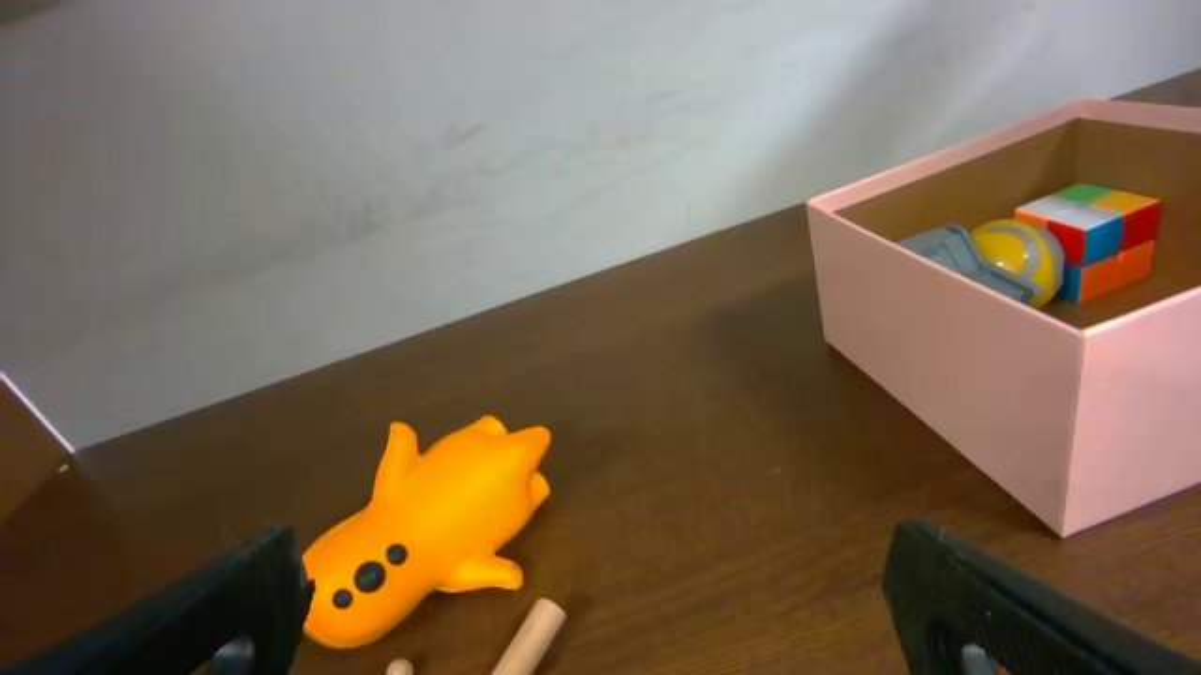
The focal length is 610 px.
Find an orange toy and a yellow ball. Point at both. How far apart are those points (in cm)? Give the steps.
Orange toy: at (456, 497), depth: about 31.0 cm
Yellow ball: at (1019, 246), depth: about 34.2 cm
Difference in the image plane: about 33.8 cm
Depth difference = 34.2 - 31.0 = 3.2 cm
Straight-line distance = sqrt(difference in the image plane^2 + depth difference^2) = sqrt(33.8^2 + 3.2^2) = 34.0 cm
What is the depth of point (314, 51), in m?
0.515
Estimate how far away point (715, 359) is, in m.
0.438
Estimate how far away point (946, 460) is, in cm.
30.3
